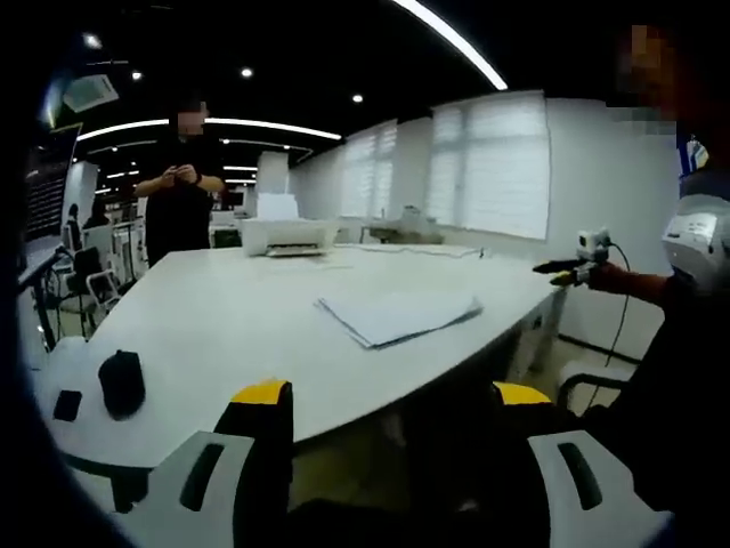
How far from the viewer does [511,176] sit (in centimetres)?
220.6

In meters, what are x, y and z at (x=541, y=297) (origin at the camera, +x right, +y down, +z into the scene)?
(0.481, 0.069, 0.637)

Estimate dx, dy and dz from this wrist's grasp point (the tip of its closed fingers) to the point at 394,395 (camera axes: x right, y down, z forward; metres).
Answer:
(0.011, 0.069, 0.095)

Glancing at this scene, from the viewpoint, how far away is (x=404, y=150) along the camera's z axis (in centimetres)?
324.0

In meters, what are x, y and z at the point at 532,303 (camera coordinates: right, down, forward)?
(0.397, 0.076, 0.570)

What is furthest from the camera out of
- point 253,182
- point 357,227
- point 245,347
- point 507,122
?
point 253,182

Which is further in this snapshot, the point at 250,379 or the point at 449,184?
the point at 449,184

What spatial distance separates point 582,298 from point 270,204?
264.3 centimetres

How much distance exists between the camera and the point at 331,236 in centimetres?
109.2

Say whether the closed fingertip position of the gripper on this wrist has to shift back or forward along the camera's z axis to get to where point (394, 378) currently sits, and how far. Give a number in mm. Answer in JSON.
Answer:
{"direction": "forward", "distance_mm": 124}

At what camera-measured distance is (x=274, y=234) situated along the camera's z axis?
35.01 inches

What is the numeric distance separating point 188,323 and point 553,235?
103.26 inches

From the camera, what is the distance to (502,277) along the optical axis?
0.89 m

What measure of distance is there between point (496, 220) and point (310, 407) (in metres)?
2.66

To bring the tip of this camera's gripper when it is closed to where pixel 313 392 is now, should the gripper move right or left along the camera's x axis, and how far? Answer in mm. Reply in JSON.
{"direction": "left", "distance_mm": 68}

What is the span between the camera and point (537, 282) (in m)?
0.88

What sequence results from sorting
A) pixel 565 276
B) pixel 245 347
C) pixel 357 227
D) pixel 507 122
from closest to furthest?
pixel 245 347 < pixel 565 276 < pixel 507 122 < pixel 357 227

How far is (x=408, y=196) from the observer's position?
326.1 centimetres

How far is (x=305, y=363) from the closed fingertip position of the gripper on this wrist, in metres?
0.17

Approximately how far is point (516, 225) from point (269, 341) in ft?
8.41

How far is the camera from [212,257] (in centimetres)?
78.7

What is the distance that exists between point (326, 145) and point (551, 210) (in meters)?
4.62

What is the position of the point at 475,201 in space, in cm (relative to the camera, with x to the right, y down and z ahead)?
(102.9, -84.9, 257.5)

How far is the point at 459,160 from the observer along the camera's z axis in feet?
8.69

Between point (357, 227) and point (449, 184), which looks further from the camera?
point (357, 227)

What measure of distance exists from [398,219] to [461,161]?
1.08 metres

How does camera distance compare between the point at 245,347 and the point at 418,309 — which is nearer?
the point at 245,347
